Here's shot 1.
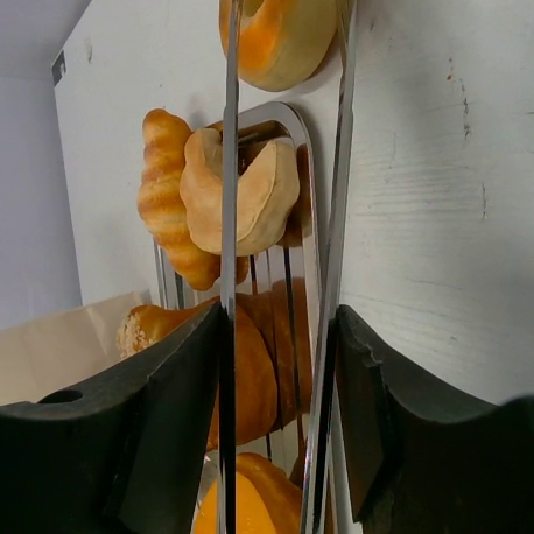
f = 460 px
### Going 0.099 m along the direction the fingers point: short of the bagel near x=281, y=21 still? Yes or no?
Yes.

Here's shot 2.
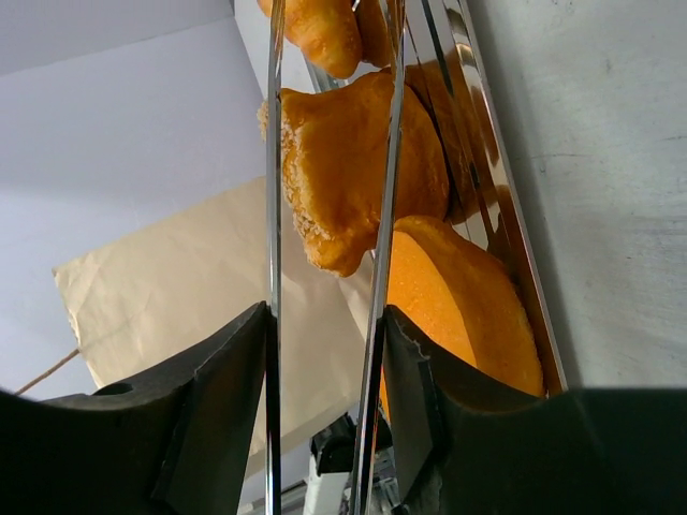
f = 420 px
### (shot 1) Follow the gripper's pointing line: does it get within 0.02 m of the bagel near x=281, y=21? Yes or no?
No.

